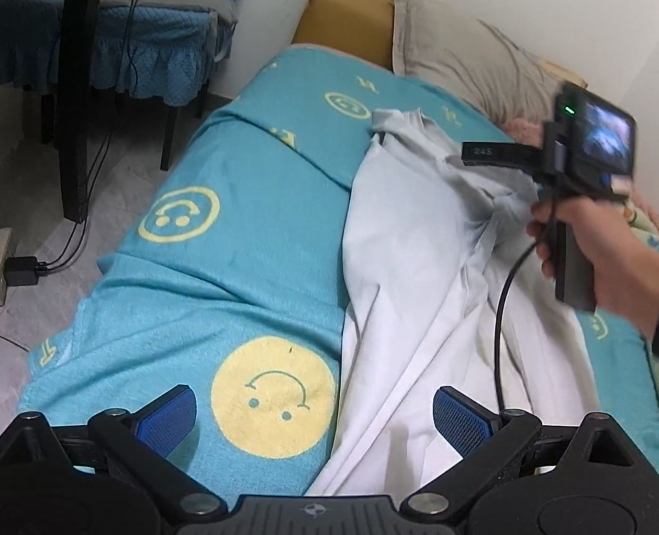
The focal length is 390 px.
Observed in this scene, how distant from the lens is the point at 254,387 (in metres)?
0.202

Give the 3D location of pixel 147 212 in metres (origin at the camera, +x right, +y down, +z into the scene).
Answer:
(-0.159, -0.051, 0.315)

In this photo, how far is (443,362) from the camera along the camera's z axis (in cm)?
24.4

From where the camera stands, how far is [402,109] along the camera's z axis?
2.253 feet

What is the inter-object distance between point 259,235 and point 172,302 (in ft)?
0.309

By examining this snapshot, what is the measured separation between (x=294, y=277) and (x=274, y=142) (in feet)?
0.675

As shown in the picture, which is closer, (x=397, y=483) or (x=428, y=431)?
(x=397, y=483)

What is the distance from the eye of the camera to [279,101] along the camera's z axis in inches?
19.97

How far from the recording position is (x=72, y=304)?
59.6 cm

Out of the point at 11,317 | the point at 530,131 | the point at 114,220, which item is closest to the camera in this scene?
the point at 11,317

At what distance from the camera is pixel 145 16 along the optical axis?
2.095ft

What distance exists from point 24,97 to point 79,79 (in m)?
0.701

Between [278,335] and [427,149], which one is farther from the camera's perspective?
[427,149]

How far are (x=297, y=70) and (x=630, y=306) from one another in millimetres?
624

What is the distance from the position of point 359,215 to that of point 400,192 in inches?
2.81

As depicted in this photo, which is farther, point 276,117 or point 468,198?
point 276,117

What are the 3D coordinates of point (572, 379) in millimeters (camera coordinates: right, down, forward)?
(218, 95, 289)

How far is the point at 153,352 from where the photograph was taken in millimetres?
194

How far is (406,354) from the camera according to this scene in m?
0.239

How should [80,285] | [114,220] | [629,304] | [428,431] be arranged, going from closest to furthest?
[428,431] < [629,304] < [80,285] < [114,220]

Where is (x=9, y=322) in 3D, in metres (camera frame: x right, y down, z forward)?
(-0.564, 0.085, 0.513)

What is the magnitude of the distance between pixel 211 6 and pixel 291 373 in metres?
0.899

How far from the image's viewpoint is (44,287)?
0.589 meters
